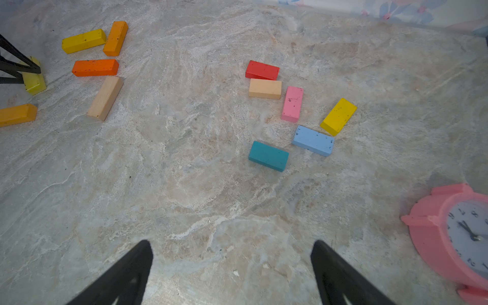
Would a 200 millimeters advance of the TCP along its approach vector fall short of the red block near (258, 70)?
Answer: yes
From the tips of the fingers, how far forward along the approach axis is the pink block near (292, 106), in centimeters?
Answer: 24.7 centimeters
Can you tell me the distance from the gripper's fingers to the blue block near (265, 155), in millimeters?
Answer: 197 millimeters
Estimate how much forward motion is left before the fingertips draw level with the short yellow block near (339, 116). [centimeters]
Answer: 22.9 centimeters
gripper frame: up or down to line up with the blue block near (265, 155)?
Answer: down
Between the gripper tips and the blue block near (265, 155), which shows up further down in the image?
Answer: the gripper tips
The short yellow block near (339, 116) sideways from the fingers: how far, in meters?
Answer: 0.181 meters to the right
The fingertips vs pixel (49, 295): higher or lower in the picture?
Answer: higher
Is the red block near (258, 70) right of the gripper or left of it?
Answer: right
